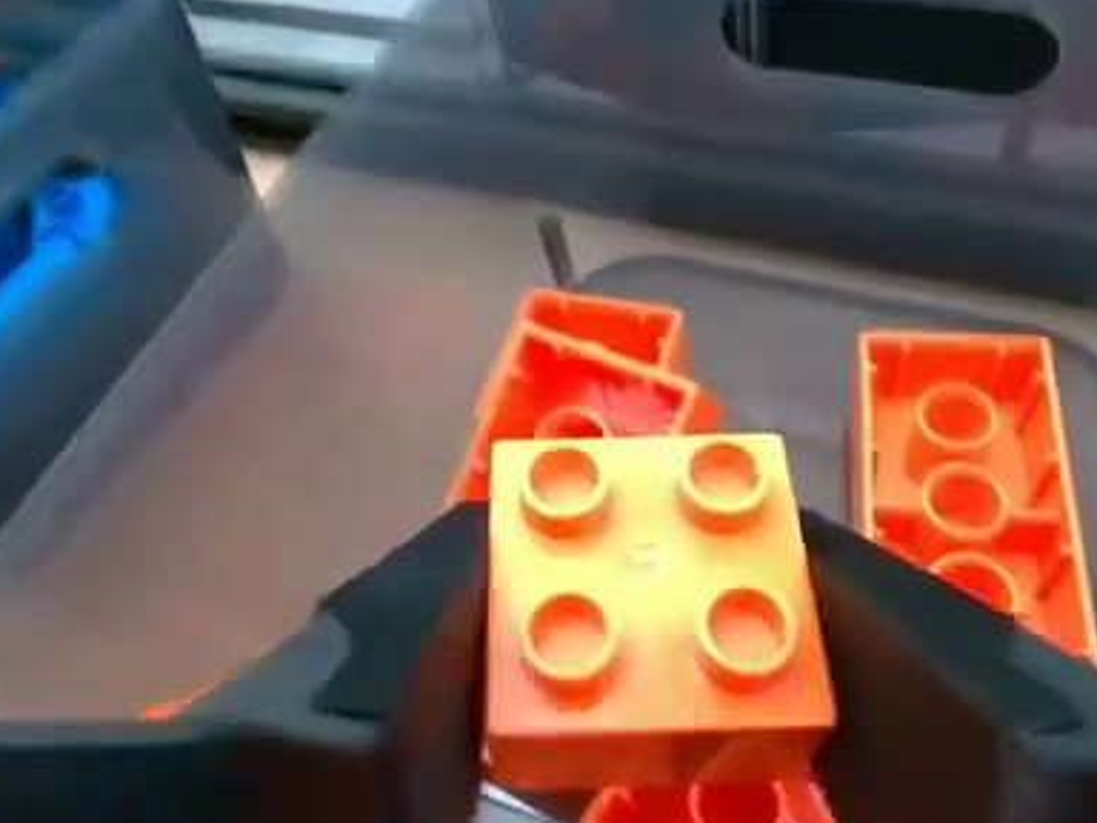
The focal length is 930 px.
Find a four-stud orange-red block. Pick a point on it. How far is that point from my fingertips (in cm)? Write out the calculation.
Where the fingertips would meet: at (657, 532), depth ≈ 10.9 cm
Four-stud orange-red block: at (655, 644), depth ≈ 8.6 cm
Forward = object depth - fingertip depth = 8.6 - 10.9 = -2.3 cm
Right of the fingertips ≈ -0.2 cm
Down from the fingertips ≈ 0.7 cm
Total distance = √(forward² + right² + down²) = √((-2.3)² + (-0.2)² + 0.7²) = 2.4 cm
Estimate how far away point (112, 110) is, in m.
0.177
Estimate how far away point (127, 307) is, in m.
0.200
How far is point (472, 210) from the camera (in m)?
0.250
